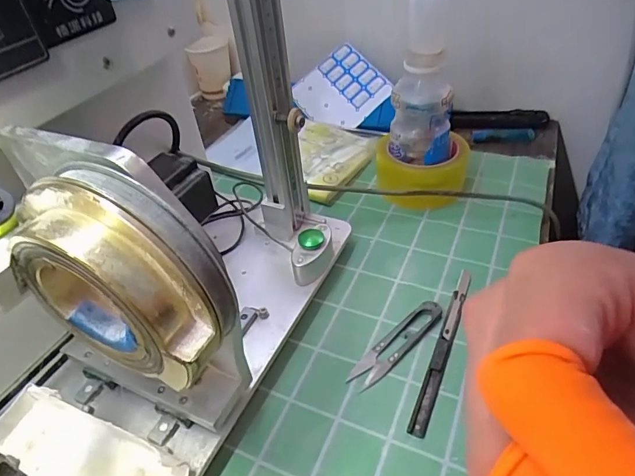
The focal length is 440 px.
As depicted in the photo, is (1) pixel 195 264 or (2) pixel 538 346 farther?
(1) pixel 195 264

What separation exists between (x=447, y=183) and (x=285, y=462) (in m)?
0.315

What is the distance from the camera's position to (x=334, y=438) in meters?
0.304

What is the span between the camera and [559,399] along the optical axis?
8.7 cm

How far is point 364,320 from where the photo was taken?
378 mm

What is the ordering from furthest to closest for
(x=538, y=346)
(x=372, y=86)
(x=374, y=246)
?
(x=372, y=86)
(x=374, y=246)
(x=538, y=346)

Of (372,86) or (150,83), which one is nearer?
(150,83)

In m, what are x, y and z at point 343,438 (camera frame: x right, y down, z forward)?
(0.018, 0.139, 0.304)

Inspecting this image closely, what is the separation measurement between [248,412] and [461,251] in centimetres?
24.8

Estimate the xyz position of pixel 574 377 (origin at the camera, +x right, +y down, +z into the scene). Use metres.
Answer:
(0.052, 0.028, 0.089)

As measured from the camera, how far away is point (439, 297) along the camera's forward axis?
0.390m

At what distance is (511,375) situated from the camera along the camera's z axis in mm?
94

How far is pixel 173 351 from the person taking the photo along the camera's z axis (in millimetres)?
201

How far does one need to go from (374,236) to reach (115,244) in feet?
0.998

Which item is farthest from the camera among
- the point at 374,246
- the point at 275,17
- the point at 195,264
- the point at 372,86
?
the point at 372,86

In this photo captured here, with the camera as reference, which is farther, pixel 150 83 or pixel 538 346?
pixel 150 83

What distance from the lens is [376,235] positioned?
45.5cm

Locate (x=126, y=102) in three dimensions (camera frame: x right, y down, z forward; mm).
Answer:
(-152, -108, 346)

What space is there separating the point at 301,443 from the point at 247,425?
0.140 feet

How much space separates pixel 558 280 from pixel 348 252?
1.081 feet

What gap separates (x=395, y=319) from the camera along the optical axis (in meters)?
0.376

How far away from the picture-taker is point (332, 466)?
29.1 centimetres

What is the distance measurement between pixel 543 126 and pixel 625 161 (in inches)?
4.44
